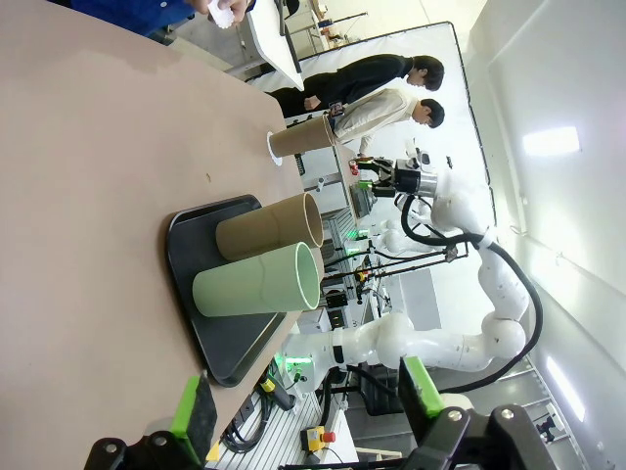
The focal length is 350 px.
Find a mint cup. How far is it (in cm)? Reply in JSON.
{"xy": [272, 281], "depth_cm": 40.7}
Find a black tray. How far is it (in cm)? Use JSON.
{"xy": [231, 342], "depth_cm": 52.8}
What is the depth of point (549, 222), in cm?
324.4
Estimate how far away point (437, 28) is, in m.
2.86
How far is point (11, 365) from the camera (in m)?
0.19
